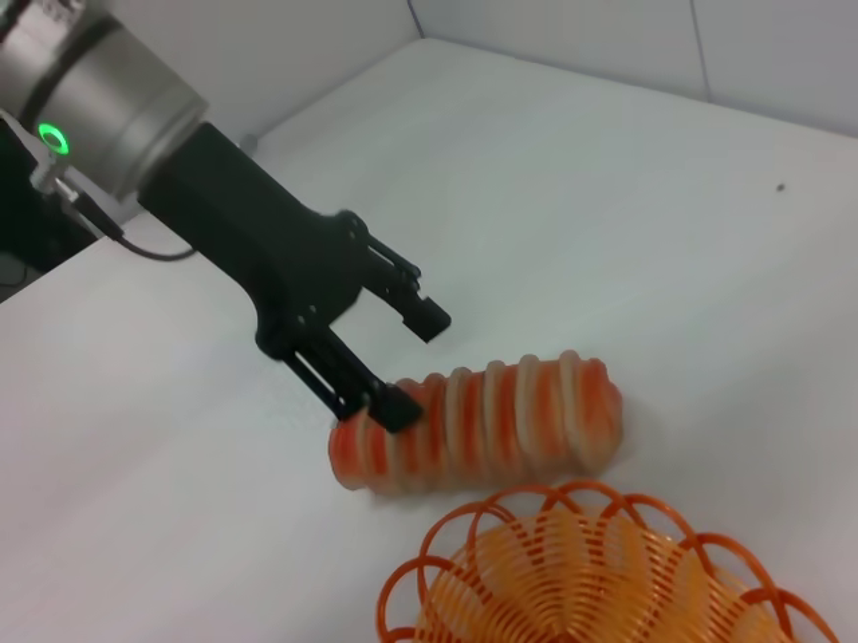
1. Can you tell how far the bread located at (511, 417) is from the camera?
A) 51.6cm
B) 35.2cm
B
2. How far should the jaws open to grab the bread located at (511, 417)?
A) 10.1cm
B) 3.1cm
C) 5.6cm
C
3. How long is the bread located at (511, 417) in reality?
A) 63.3cm
B) 22.9cm
C) 38.1cm
D) 13.8cm
D
4. Please compute the straight-line distance between the basket located at (590, 575) and the bread located at (511, 417).
A) 12.8cm
B) 7.4cm
C) 22.2cm
D) 38.4cm
B
5. Could you estimate how far the basket located at (590, 575) is from the camera?
A) 50.7cm
B) 18.8cm
C) 83.3cm
D) 30.9cm
D
